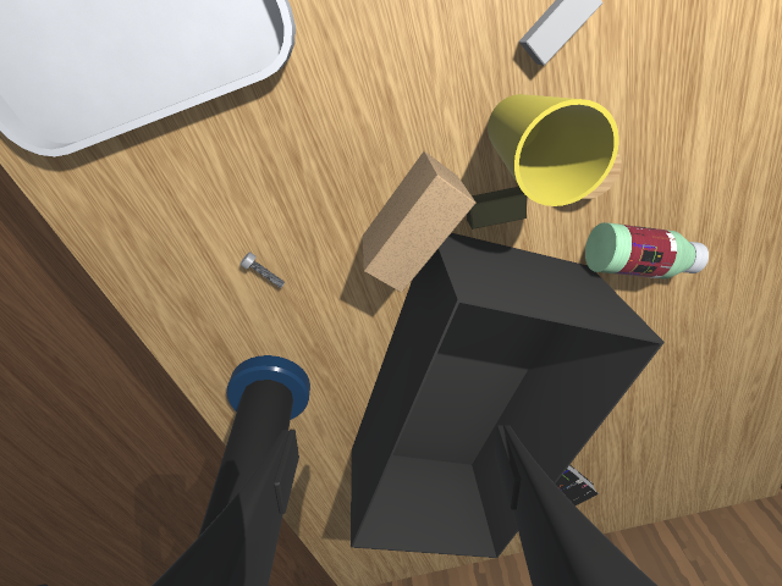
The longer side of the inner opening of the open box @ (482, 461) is 32 centimeters.
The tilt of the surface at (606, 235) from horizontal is 90 degrees.
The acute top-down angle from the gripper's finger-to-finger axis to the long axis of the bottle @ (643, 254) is 10 degrees.
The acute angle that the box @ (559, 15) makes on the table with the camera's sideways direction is 48 degrees.
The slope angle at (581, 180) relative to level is 84 degrees.
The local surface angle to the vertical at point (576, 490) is 90 degrees.
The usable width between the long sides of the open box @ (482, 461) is 17 centimeters.
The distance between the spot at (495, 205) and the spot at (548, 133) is 7 centimeters.
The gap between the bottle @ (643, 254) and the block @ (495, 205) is 8 centimeters.
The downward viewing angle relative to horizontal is 58 degrees.
